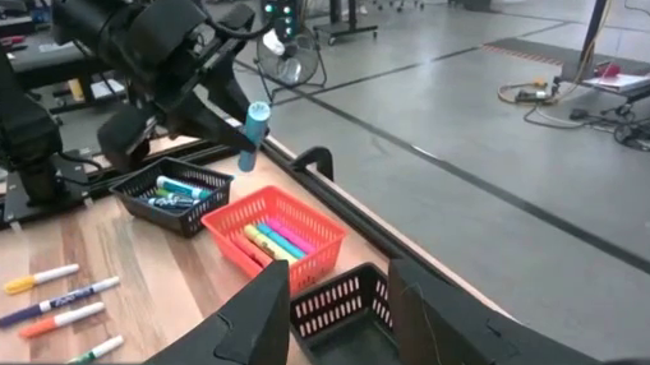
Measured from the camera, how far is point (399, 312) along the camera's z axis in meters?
0.096

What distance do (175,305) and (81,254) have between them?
0.189 m

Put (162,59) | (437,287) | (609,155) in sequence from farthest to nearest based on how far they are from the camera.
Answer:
(609,155)
(162,59)
(437,287)

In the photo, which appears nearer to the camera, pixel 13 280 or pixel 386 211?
pixel 13 280

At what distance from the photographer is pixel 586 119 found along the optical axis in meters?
2.828

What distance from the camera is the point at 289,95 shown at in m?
3.551

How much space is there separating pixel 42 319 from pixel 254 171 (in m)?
0.380

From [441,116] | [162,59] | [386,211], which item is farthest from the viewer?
[441,116]

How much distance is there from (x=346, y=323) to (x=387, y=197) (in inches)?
69.36

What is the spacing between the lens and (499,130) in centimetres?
276.2

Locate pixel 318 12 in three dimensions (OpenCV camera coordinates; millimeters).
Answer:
(-92, -2121, 5259)

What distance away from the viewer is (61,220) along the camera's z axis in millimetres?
618

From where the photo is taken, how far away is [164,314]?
44.8cm

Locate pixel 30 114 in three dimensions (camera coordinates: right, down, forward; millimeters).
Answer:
(-415, -96, 556)

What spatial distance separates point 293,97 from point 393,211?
5.835 feet

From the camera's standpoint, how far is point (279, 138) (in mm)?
2816

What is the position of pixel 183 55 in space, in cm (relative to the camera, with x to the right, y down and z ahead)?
(-11.9, -10.6, 34.4)

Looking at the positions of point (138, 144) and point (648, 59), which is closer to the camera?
point (138, 144)

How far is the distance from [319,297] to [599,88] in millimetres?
3235

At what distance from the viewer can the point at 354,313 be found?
1.417 ft

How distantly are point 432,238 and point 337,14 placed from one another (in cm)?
381.5

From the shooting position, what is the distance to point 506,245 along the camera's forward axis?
1793 millimetres

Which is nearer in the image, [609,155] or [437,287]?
[437,287]
